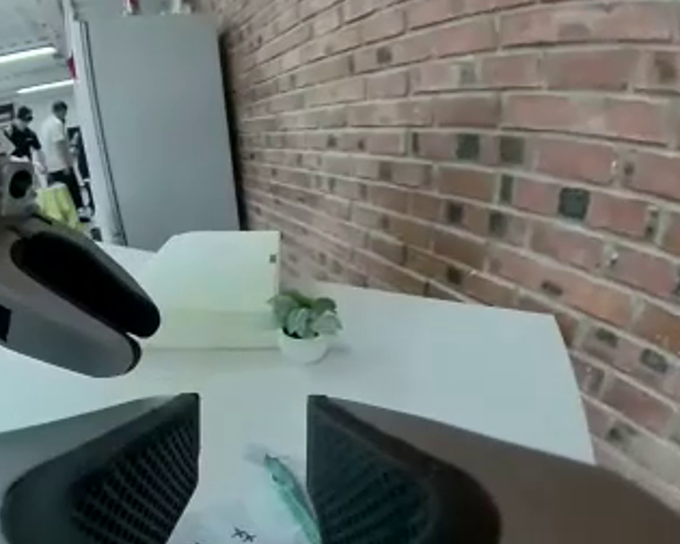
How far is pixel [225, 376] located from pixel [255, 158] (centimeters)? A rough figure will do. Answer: around 105 centimeters
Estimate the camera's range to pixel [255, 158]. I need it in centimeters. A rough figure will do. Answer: around 122 centimeters
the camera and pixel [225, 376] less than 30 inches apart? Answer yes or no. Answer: yes
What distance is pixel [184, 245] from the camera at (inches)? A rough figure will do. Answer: around 23 inches
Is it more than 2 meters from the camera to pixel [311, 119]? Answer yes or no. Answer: no
